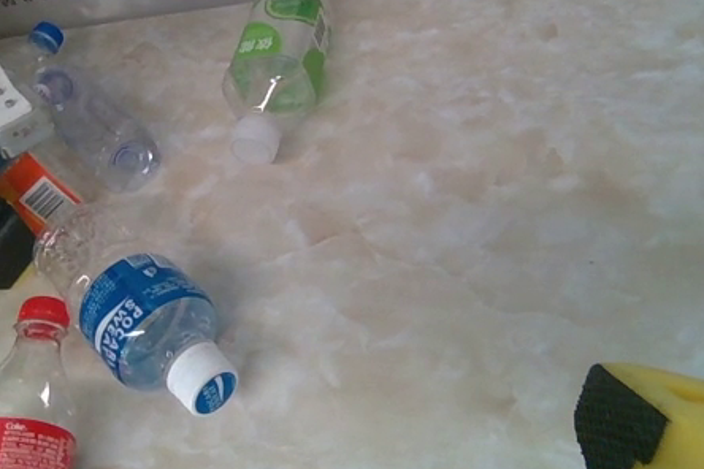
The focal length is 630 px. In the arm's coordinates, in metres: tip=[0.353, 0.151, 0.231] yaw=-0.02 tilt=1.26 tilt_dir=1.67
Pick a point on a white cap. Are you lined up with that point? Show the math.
White cap: pixel (200, 376)
Where the gripper would land if lowered vertically: below the image
Offset right in the image ≈ -0.104 m
Offset up in the image ≈ 0.099 m
Image right, in the arm's axes = (cos(yaw), sin(yaw)) = (cos(-0.02), sin(-0.02)) = (1.000, -0.020)
Image up, in the arm's axes = (-sin(yaw), cos(yaw)) = (0.020, 1.000)
Move = offset right · image right + offset up · image up = -0.104 · (1.000, -0.020) + 0.099 · (0.020, 1.000) = (-0.102, 0.101) m
Goal = tip + move = (0.353, 0.151) + (-0.102, 0.101) = (0.251, 0.252) m
Length of the move = √((-0.102)² + 0.101²) = 0.144 m
Lined up (within 0.02 m)? 0.144 ≥ 0.02, so no
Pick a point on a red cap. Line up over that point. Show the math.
Red cap: pixel (38, 308)
Where the gripper would land if lowered vertically: below the image
Offset right in the image ≈ -0.217 m
Offset up in the image ≈ 0.163 m
Image right, in the arm's axes = (cos(yaw), sin(yaw)) = (cos(-0.02), sin(-0.02)) = (1.000, -0.020)
Image up, in the arm's axes = (-sin(yaw), cos(yaw)) = (0.020, 1.000)
Move = offset right · image right + offset up · image up = -0.217 · (1.000, -0.020) + 0.163 · (0.020, 1.000) = (-0.214, 0.167) m
Goal = tip + move = (0.353, 0.151) + (-0.214, 0.167) = (0.139, 0.318) m
Length of the move = √((-0.214)² + 0.167²) = 0.271 m
Lined up before the move (within 0.02 m)? 0.271 ≥ 0.02, so no
